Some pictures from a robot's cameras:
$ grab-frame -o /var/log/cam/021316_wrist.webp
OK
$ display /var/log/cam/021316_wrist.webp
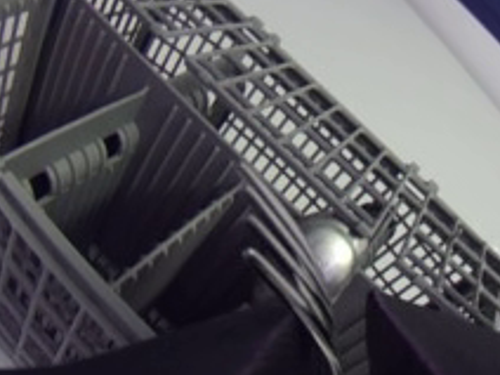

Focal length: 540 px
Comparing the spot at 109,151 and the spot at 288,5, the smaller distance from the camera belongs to the spot at 109,151.
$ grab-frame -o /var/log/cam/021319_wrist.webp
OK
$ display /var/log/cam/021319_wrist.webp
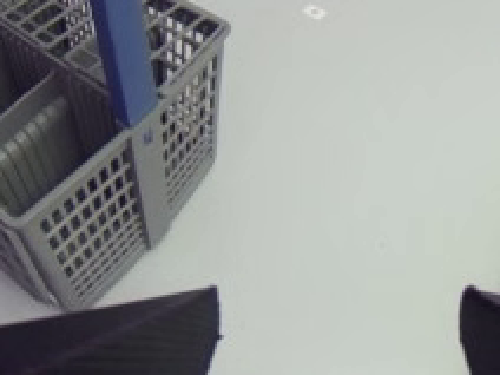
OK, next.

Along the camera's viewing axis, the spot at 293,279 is 32.1 cm out.
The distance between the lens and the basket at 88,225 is 24.4 cm.
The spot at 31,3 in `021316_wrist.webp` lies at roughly 19.2 cm from the camera.
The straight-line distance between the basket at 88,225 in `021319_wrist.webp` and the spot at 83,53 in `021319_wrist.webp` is 8.4 cm.
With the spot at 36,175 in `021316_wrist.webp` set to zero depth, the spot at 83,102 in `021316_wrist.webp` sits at 3.7 cm.
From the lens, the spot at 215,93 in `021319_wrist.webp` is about 29.5 cm away.
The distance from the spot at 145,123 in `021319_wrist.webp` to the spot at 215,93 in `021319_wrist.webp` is 7.5 cm.
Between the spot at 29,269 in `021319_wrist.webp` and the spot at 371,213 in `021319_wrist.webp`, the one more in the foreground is the spot at 29,269 in `021319_wrist.webp`.
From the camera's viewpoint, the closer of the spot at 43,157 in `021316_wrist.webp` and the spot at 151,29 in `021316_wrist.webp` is the spot at 43,157 in `021316_wrist.webp`.
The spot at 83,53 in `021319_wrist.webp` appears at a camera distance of 25.3 cm.
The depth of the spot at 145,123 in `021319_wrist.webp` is 23.0 cm.
